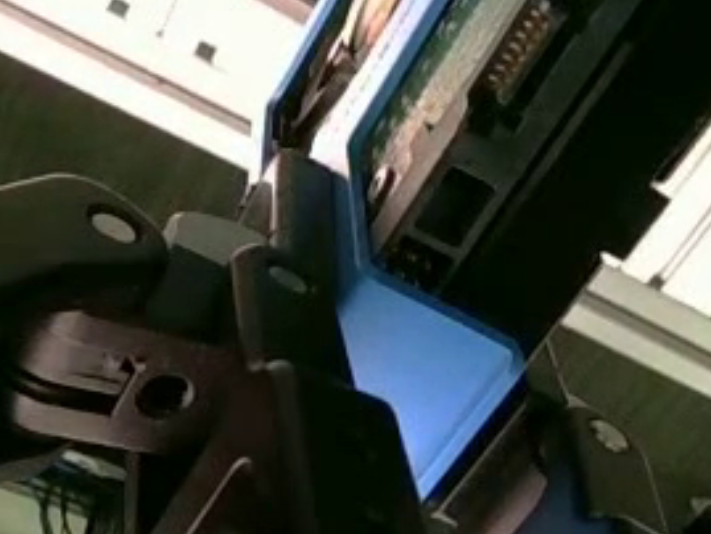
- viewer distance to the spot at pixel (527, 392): 14cm.
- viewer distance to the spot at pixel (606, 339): 52cm.
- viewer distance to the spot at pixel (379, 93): 16cm.
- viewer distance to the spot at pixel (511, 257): 13cm.
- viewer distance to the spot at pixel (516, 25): 12cm.
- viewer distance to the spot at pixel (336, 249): 14cm.
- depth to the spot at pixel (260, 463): 9cm.
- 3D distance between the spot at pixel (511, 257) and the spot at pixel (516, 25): 3cm.
